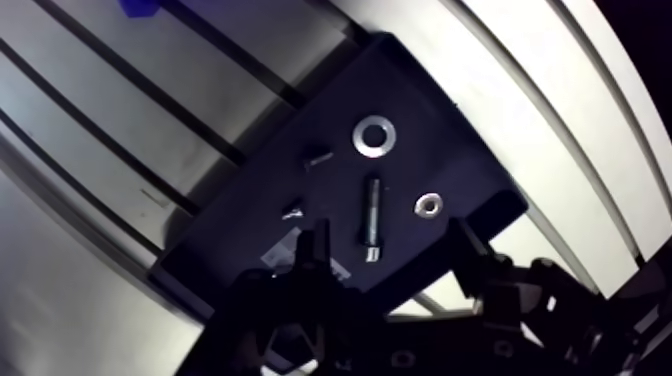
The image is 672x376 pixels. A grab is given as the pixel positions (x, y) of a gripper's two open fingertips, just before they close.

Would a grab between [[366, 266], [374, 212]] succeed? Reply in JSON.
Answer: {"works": false, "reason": "finger_hits_object"}

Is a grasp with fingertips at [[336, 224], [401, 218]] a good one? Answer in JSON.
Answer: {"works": true}

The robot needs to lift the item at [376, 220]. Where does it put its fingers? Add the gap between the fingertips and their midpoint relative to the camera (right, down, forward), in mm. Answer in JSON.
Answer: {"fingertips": [[343, 214], [399, 219]], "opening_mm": 34, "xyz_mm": [30, 15, 226]}

